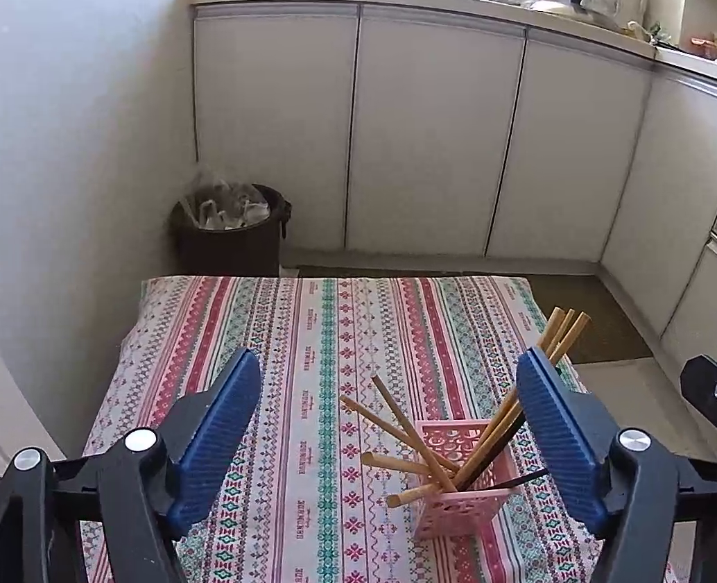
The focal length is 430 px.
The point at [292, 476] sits 15.6in from the camera.
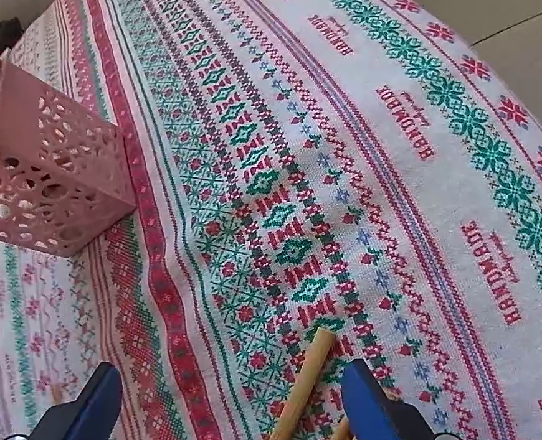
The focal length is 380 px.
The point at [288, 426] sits 5.2in from the camera.
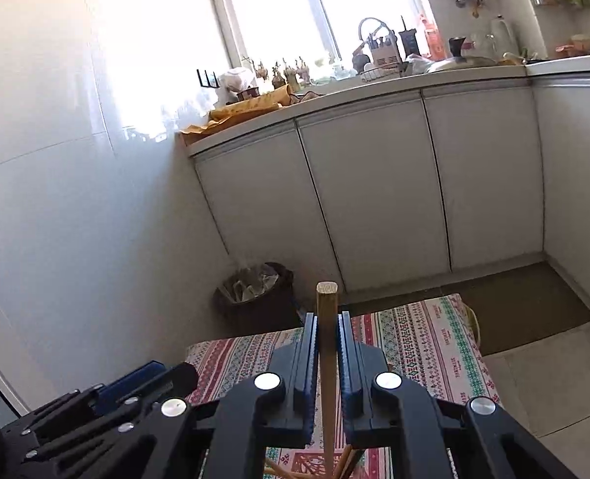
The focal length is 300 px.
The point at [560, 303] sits 27.5in from the camera.
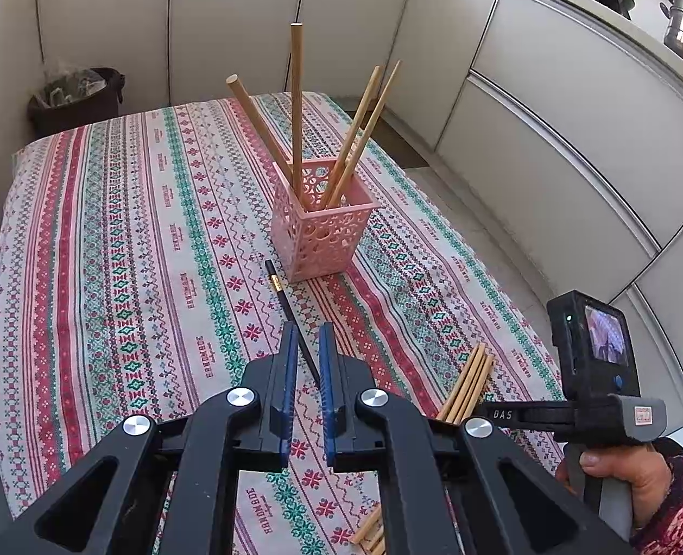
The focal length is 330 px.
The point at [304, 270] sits 13.0in from the camera.
